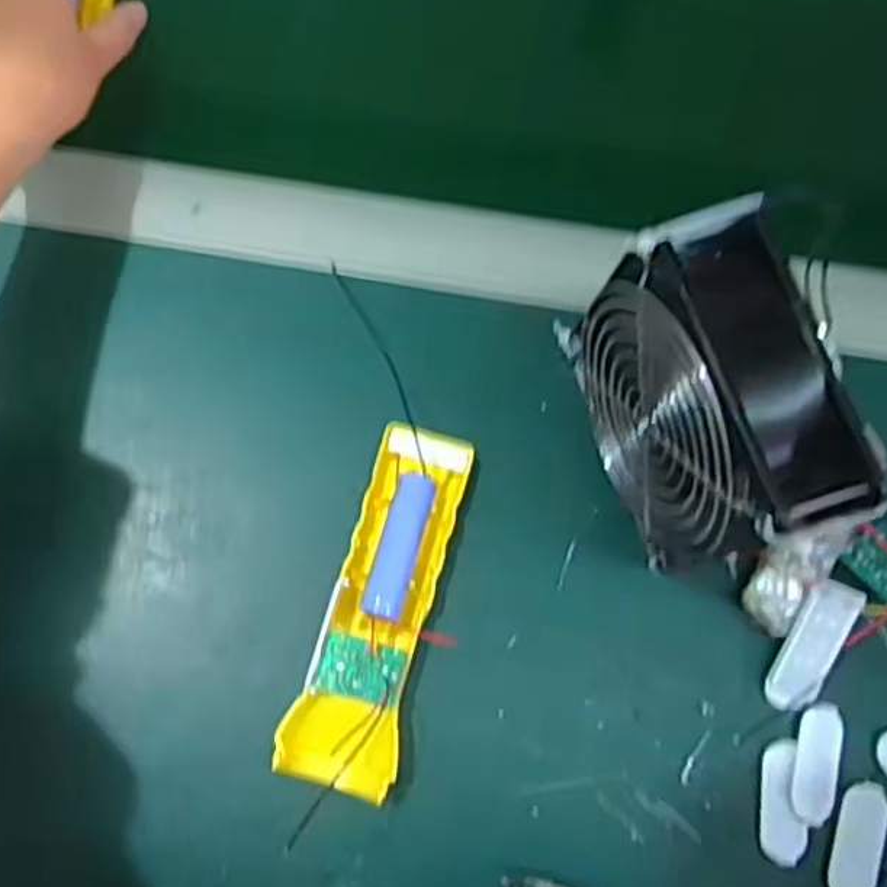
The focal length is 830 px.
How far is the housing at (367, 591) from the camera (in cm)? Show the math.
Edge pixels: (439, 434), (326, 786)
Actual span ≈ 16.8 cm
Span in the image = √((439 - 326)² + (786 - 434)²) = 370 px
Depth = focal length × actual span / span in the image = 830 × 16.8 / 370 = 37.7 cm
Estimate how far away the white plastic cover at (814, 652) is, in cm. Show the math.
Edge pixels: (845, 584), (778, 710)
Actual span ≈ 6.5 cm
Span in the image = √((845 - 778)² + (710 - 584)²) = 143 px
Depth = focal length × actual span / span in the image = 830 × 6.5 / 143 = 37.7 cm
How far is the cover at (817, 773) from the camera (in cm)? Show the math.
Edge pixels: (825, 703), (808, 826)
Actual span ≈ 5.5 cm
Span in the image = √((825 - 808)² + (826 - 703)²) = 124 px
Depth = focal length × actual span / span in the image = 830 × 5.5 / 124 = 36.8 cm
